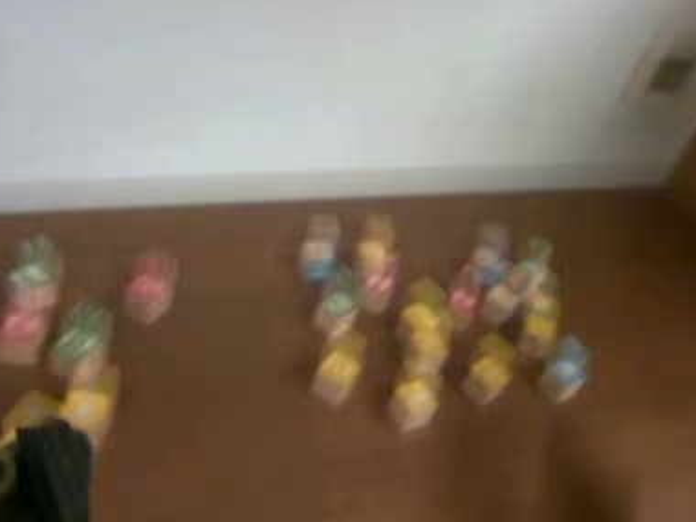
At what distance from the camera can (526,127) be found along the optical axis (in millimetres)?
871

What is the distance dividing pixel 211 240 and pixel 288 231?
9.3cm

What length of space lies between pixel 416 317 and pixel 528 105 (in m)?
0.40

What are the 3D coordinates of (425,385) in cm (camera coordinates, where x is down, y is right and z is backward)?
(11.5, 7.3, -55.3)

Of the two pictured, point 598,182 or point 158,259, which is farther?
point 598,182

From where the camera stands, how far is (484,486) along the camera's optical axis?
52.3cm

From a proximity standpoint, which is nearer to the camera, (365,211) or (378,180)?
(365,211)

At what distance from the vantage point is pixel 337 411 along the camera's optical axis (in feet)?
1.80

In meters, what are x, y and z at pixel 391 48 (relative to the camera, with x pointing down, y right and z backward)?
(-0.253, 0.052, -0.697)

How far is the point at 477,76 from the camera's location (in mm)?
769

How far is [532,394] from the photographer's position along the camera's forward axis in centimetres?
61.3

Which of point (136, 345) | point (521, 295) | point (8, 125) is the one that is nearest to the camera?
point (136, 345)

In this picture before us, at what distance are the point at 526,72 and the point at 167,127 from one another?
477mm

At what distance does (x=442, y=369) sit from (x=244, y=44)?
1.310 feet

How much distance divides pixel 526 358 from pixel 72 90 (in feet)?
1.81

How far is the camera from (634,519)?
20.87 inches

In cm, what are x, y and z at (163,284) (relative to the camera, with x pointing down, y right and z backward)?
(2.4, -18.4, -61.2)

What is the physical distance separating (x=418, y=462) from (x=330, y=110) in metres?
0.42

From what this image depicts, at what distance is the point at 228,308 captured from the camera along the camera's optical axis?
2.000 ft

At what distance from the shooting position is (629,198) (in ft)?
3.28

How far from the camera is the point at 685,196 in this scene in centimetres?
106.0

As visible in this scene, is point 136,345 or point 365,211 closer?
point 136,345

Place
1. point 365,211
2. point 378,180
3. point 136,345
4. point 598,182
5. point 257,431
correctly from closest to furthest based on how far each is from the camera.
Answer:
1. point 257,431
2. point 136,345
3. point 365,211
4. point 378,180
5. point 598,182
